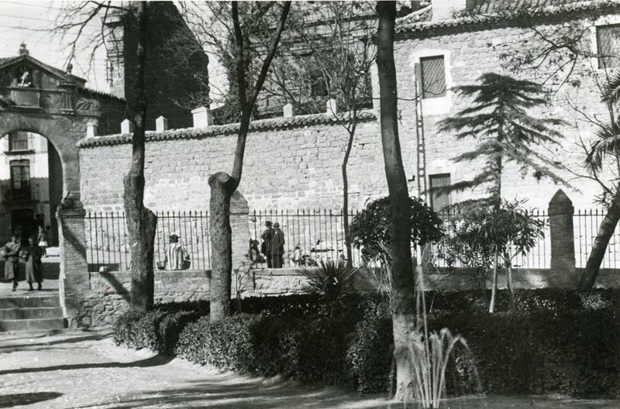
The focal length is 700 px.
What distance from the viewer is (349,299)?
13562 mm

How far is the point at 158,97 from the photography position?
36.9m

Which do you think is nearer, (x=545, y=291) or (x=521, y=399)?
(x=521, y=399)

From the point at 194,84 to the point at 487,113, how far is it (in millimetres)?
20153

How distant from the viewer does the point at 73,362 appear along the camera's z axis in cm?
1238

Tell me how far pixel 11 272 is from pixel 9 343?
15.3 ft

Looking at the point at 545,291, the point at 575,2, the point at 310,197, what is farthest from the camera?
the point at 310,197

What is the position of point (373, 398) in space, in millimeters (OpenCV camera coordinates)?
(804, 2472, 8875)

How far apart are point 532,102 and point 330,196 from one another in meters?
7.27

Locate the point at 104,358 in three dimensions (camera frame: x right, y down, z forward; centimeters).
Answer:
(-383, 286, 1297)

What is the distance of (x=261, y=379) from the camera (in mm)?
10492

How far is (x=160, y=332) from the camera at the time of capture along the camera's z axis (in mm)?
12992

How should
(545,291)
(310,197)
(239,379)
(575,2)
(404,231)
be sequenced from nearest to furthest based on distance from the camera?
(404,231)
(239,379)
(545,291)
(575,2)
(310,197)

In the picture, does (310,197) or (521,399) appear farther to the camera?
(310,197)

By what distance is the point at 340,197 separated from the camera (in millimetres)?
23562

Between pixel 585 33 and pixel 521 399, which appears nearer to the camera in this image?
pixel 521 399

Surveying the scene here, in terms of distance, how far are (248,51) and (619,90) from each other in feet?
51.2

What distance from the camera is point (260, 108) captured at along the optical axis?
32.2 m

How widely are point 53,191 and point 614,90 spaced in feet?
112

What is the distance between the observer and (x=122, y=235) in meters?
27.0

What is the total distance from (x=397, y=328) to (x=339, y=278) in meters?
4.69

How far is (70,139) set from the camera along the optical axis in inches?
1218

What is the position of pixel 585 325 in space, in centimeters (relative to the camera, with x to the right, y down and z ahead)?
(343, 151, 868)
